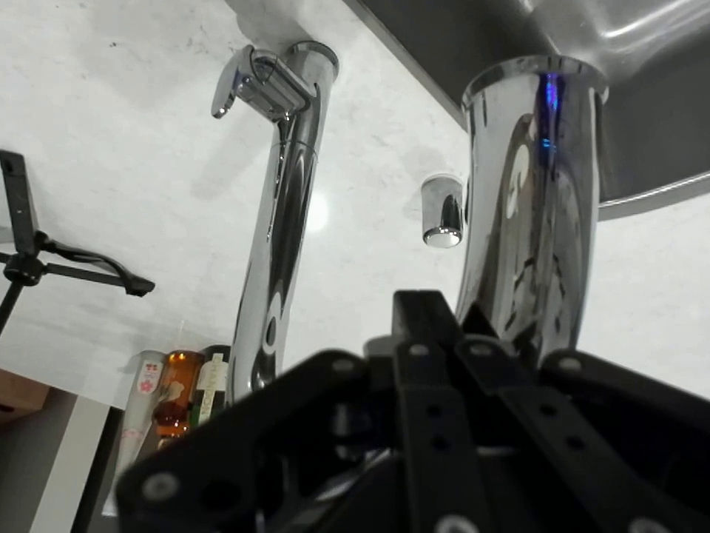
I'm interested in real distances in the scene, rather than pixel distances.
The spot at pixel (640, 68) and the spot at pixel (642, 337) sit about 40.7 cm from each other.
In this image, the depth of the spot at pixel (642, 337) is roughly 86.4 cm.
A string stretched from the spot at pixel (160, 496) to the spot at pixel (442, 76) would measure 49.5 cm.
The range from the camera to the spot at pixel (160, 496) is 8.2 cm.
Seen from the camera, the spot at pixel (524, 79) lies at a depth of 18.1 cm.
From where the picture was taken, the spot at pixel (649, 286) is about 74.6 cm away.
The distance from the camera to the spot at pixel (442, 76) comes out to 51.5 cm.
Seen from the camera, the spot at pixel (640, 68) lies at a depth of 67.0 cm.
